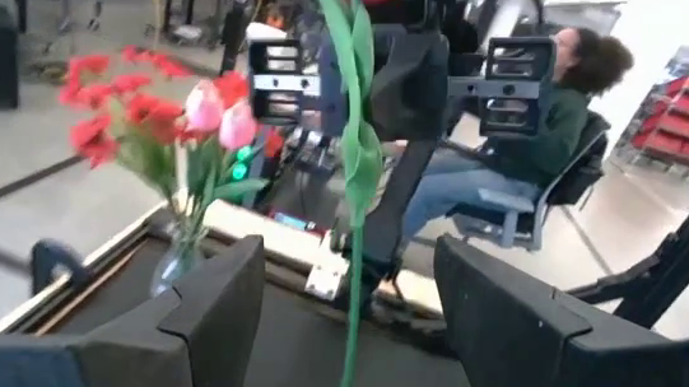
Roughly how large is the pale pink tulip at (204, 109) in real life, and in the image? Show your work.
True size ≈ 4.8 cm
Opposite edges: (204, 80), (204, 131)
Apparent size = 131 - 80 = 51 px
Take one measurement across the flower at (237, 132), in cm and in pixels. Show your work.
True size ≈ 3.6 cm
Opposite edges: (229, 110), (243, 145)
Apparent size = sqrt((243 - 229)^2 + (145 - 110)^2) = 38 px
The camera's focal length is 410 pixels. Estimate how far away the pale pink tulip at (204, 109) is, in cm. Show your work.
Depth = focal length * true size / apparent size = 410 * 4.8 / 51 = 38.6 cm
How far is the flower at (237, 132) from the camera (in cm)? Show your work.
Depth = focal length * true size / apparent size = 410 * 3.6 / 38 = 38.8 cm
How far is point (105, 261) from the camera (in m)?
0.606
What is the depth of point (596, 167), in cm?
187.4
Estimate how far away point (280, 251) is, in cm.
74.2
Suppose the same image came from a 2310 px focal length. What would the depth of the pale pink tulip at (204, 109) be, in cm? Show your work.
Depth = focal length * true size / apparent size = 2310 * 4.8 / 51 = 217.4 cm
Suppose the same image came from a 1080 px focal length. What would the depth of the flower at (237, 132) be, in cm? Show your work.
Depth = focal length * true size / apparent size = 1080 * 3.6 / 38 = 102.3 cm
